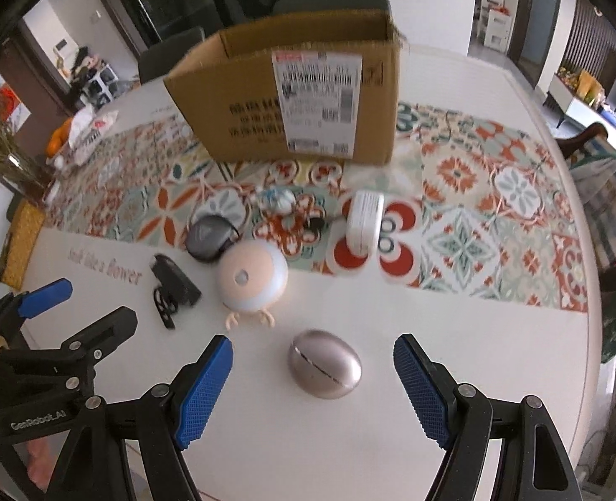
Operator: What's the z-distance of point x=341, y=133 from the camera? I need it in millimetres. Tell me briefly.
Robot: From the viewpoint of this photo, point x=341, y=133 is 243 millimetres away.
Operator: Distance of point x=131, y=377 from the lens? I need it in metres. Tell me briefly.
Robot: Along the camera's viewing axis, point x=131, y=377 is 0.230 metres out.
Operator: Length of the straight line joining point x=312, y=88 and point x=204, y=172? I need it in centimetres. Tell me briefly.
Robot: As the crow flies, point x=312, y=88 to point x=204, y=172 is 20.5 centimetres.
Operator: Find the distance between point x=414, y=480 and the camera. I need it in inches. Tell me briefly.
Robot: Along the camera's viewing axis, point x=414, y=480 is 5.7 inches out.
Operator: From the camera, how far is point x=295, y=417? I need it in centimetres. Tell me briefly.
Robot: The estimated depth of point x=295, y=417 from the camera is 19.2 centimetres.
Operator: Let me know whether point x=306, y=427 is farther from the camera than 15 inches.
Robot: No.
